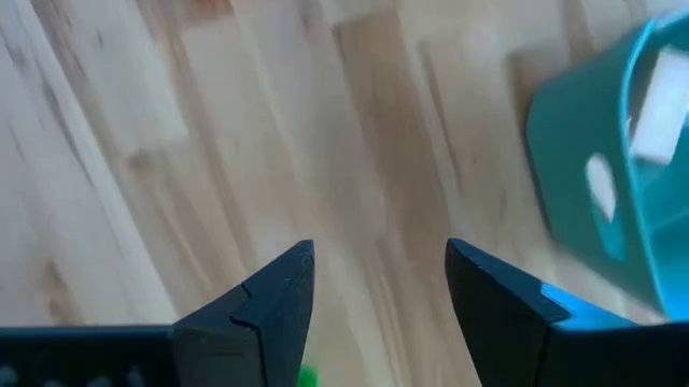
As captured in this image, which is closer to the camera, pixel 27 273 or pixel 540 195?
pixel 27 273

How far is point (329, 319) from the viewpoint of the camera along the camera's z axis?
0.677 ft

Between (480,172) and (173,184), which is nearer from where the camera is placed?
(173,184)

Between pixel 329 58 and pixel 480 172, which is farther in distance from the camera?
pixel 480 172

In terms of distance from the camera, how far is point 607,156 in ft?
0.461

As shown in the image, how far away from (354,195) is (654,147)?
179mm

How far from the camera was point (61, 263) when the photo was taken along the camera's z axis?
0.591 ft

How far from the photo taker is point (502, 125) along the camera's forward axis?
210mm

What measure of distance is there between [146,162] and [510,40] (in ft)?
0.706

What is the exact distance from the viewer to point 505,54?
204 millimetres

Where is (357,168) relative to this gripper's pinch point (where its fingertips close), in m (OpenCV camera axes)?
(-0.007, -0.034, 0.090)

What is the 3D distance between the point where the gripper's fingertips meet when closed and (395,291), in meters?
0.110

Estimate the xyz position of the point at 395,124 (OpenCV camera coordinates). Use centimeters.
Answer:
(2.5, -4.1, 19.9)

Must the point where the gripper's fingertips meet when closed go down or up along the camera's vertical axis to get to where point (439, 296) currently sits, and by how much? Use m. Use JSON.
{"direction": "down", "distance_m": 0.044}

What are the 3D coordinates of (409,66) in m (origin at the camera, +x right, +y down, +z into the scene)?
(0.033, -0.073, 0.196)

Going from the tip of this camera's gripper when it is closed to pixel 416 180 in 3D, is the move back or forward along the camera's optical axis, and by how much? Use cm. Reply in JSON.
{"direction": "forward", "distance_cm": 9.6}

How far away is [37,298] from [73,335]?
202mm

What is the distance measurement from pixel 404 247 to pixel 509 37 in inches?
5.47

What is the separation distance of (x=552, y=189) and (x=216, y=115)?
0.624ft

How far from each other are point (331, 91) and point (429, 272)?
12.1cm

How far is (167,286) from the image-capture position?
0.190 meters

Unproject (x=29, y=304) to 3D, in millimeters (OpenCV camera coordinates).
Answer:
(-168, 57, 180)

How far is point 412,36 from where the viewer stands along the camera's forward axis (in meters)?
0.194

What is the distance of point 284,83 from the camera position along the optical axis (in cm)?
18.7

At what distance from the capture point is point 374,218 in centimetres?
20.4
